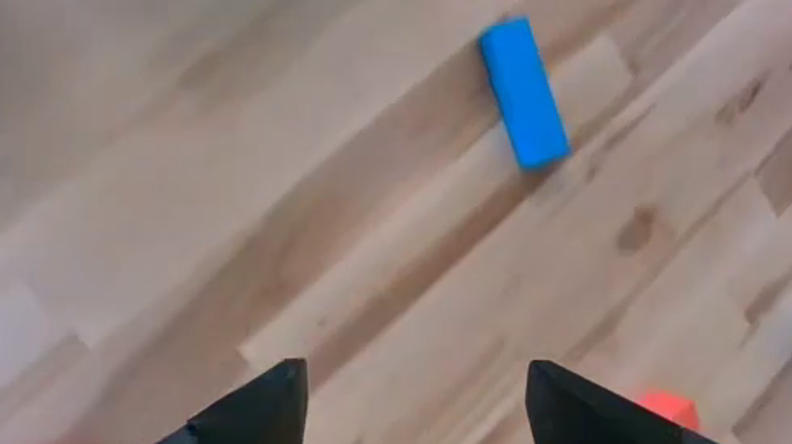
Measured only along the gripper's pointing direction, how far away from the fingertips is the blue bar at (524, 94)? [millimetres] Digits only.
202
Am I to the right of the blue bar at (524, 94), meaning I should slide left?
no
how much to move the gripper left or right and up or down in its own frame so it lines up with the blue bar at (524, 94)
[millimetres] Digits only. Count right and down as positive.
(67, -61)
